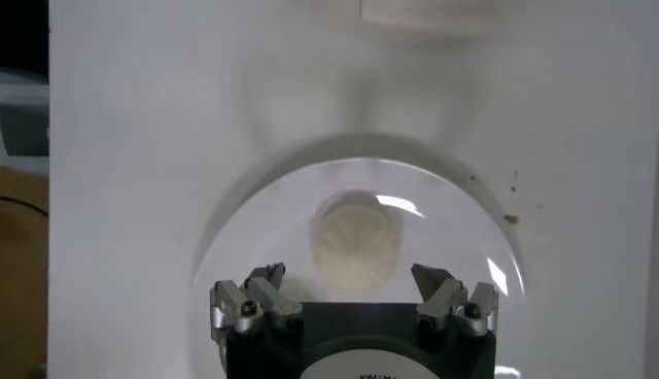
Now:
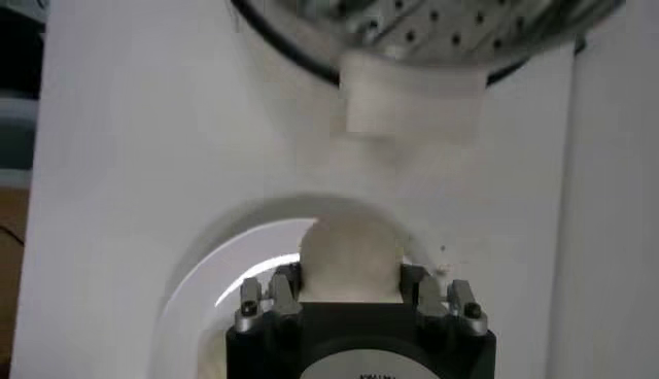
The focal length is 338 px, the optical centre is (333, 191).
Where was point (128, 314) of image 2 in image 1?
[155, 291]
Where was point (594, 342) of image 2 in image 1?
out of view
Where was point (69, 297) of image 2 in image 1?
[90, 275]
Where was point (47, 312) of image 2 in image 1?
[70, 293]
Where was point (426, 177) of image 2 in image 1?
[485, 108]
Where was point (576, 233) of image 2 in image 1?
out of view
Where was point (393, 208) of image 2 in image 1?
[448, 148]
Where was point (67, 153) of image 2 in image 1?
[71, 115]
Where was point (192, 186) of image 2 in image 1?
[211, 141]
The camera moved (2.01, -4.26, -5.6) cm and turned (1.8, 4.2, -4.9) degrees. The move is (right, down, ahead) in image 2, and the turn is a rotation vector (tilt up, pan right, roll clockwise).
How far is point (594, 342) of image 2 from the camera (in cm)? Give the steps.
Same point in image 1: out of view, so can't triangulate
Depth by eye ≈ 39.9 cm
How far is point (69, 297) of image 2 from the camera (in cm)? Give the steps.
Same point in image 1: (90, 275)
Lens distortion: small
Without the rotation = (90, 275) rotated by (-1.8, -4.2, 4.9) degrees = (41, 268)
Parallax in y = 268 - 297 = -29 px
Pixels from centre = 268 - 191 = 77 px
Depth = (focal length × move down - pixels from centre × move ahead) / parallax = (338 × (-4.26) - 77 × (-5.6)) / (-29) = (-1439.88 - (-431.2)) / (-29) = -1008.68 / (-29) = 34.8 cm
